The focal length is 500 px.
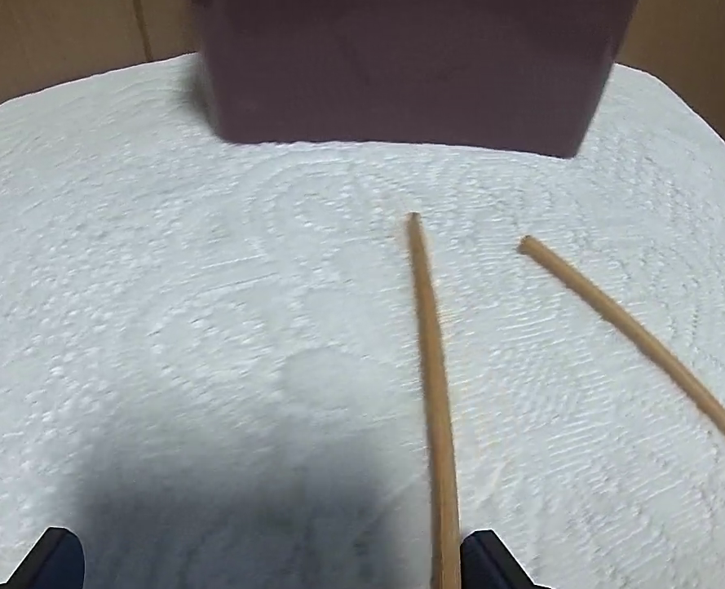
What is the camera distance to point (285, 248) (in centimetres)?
17.1

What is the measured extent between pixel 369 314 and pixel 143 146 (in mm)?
136

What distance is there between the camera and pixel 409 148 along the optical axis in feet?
0.717

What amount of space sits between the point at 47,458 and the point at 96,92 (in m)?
0.225

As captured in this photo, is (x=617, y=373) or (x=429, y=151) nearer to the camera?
(x=617, y=373)

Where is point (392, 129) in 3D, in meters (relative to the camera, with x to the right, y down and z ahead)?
(0.015, -0.074, 0.216)

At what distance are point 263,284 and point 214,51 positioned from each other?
99 millimetres

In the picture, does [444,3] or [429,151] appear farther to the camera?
[429,151]

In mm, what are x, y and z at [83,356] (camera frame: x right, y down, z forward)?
(-86, 17, 137)

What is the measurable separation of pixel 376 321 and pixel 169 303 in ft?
0.217

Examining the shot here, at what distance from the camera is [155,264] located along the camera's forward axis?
162mm

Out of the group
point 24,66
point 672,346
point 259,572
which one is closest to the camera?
point 259,572

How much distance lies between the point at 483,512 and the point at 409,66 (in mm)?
165

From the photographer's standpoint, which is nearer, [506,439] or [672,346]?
[506,439]

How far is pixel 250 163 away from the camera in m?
0.201

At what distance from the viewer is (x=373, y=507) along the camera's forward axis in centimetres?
11.8

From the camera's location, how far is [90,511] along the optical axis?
0.107 meters

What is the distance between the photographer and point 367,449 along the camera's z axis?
12.8 cm

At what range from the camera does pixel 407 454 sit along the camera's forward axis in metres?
0.128

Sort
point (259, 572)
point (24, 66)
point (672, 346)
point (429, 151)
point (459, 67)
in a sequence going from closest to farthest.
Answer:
point (259, 572)
point (672, 346)
point (459, 67)
point (429, 151)
point (24, 66)

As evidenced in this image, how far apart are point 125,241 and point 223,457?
0.093 m

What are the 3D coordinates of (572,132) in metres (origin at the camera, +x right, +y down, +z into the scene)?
(0.104, -0.082, 0.222)

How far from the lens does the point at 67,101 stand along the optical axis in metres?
0.243
